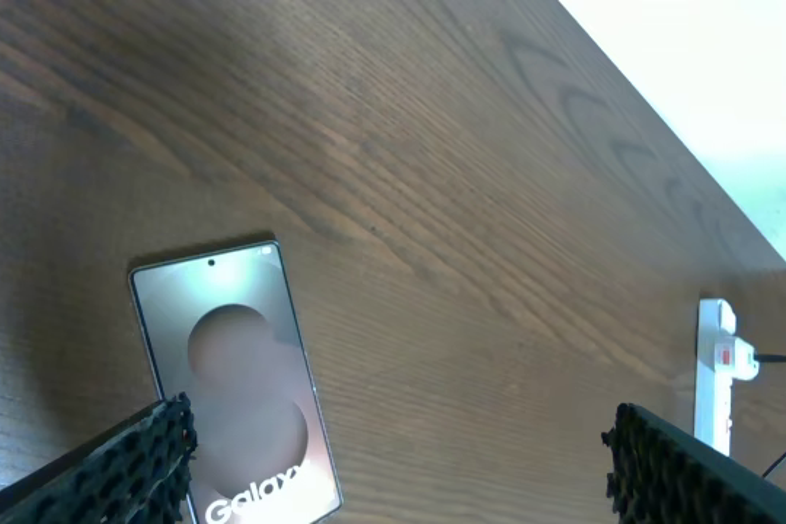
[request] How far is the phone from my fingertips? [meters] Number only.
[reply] 0.180
